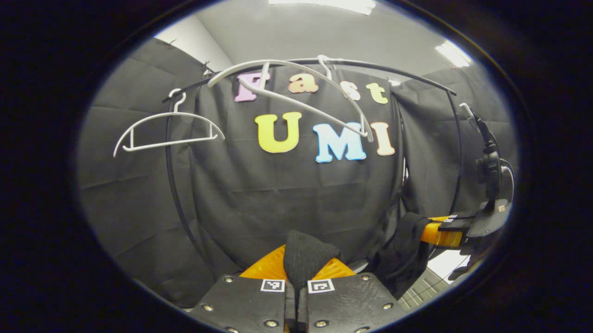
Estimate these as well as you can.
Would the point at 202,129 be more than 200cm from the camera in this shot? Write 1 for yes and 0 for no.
0

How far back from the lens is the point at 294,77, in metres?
about 1.041m

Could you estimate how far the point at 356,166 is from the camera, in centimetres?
about 93.6cm

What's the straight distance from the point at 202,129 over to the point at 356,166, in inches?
about 44.4in

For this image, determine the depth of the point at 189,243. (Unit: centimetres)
about 63.9cm

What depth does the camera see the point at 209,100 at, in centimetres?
about 93.5cm

